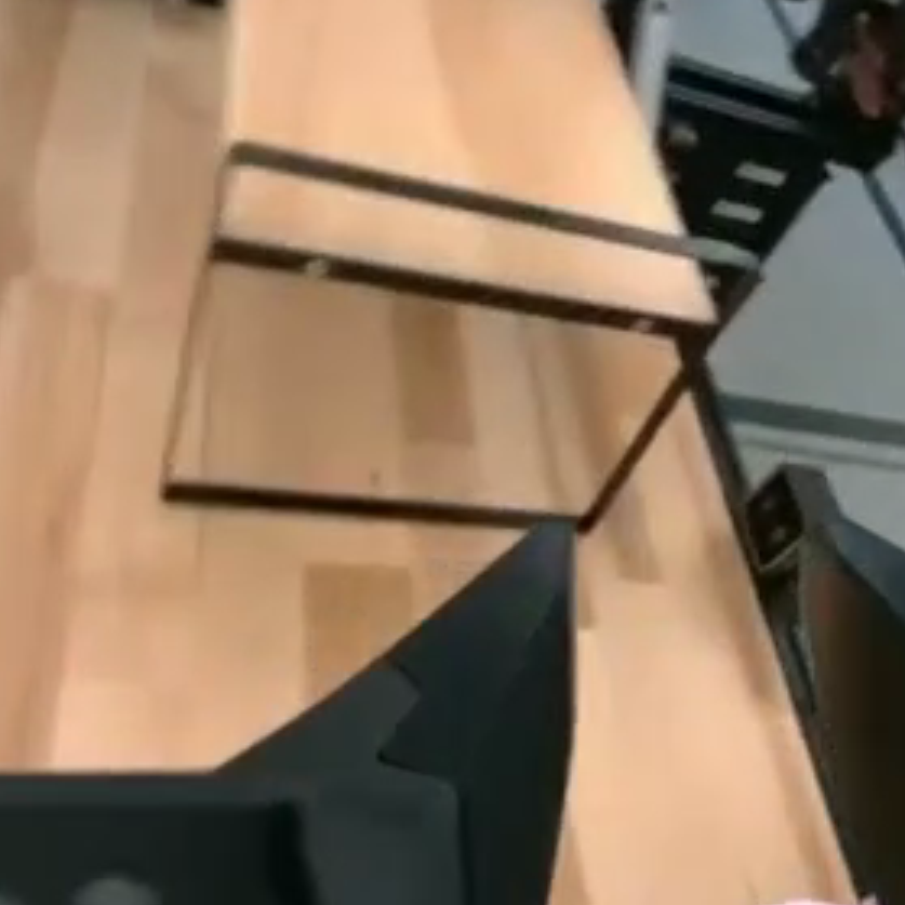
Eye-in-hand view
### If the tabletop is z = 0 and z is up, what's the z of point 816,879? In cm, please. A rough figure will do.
Point 816,879 is 0 cm above the tabletop.

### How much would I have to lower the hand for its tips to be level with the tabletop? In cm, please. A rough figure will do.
To bring its tips level with the tabletop, the hand must descend 31 cm.

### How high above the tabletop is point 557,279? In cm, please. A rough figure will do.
Relative to the tabletop, the height of point 557,279 is 15 cm.

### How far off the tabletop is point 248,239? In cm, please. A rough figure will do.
Relative to the tabletop, the height of point 248,239 is 15 cm.

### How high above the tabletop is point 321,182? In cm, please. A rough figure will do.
Measured up from the tabletop, point 321,182 is at 15 cm.

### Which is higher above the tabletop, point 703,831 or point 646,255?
Of point 703,831 and point 646,255, point 646,255 is higher.

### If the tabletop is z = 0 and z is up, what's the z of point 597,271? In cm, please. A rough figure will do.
Point 597,271 is 15 cm above the tabletop.

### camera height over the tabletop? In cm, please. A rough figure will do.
The camera is 39 cm above the tabletop.

